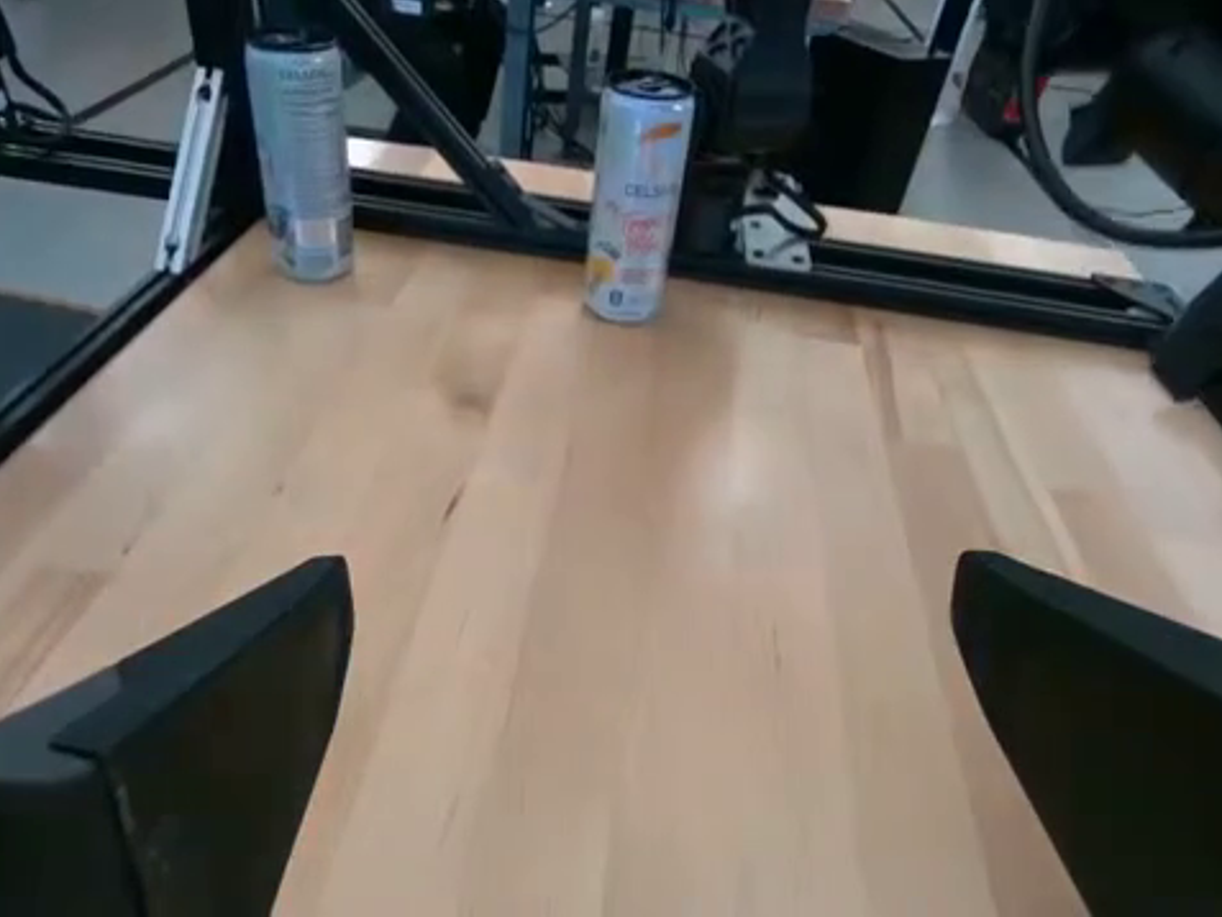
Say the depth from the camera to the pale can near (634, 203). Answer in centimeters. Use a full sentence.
The distance from the camera to the pale can near (634, 203) is 53.0 cm.
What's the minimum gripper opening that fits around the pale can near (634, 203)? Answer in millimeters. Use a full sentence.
Edge to edge, the pale can near (634, 203) spans 56 mm.
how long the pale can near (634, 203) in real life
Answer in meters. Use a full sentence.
The length of the pale can near (634, 203) is about 0.157 m.
